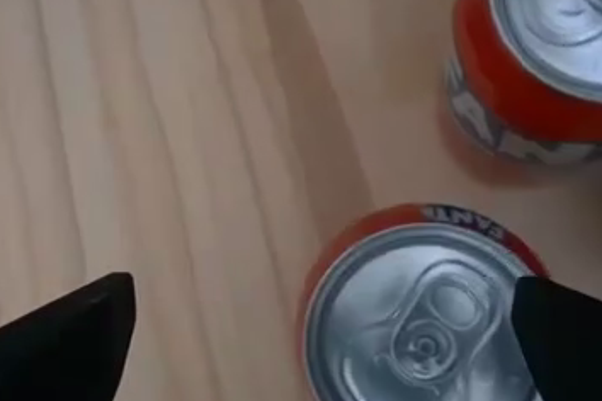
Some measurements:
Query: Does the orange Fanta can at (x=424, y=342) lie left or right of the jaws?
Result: Right.
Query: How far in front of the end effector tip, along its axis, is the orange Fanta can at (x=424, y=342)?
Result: ~0.2 inches.
